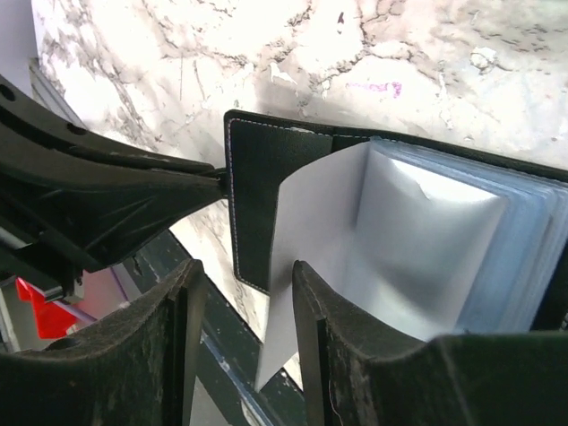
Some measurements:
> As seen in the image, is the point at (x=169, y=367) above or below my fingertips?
below
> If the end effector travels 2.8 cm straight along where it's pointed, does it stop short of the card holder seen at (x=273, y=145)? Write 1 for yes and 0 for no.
1
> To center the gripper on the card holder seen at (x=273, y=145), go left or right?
right
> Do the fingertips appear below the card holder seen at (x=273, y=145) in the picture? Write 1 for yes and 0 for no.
1
